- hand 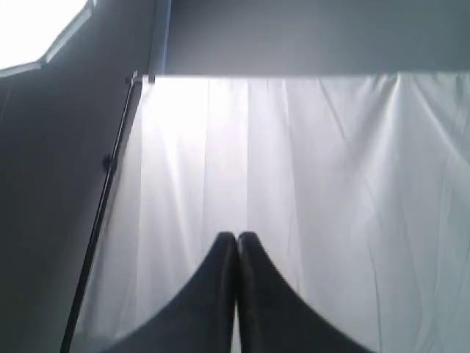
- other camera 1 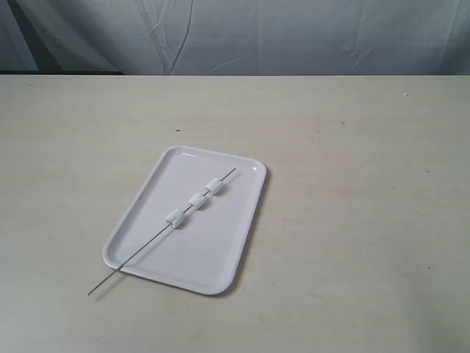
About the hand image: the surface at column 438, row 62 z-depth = 148 cm
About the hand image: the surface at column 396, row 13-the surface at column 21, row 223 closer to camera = The surface at column 21, row 223
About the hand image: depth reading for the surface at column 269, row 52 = 162 cm
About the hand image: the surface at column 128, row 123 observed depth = 87 cm
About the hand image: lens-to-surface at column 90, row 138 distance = 129 cm
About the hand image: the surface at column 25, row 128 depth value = 96 cm
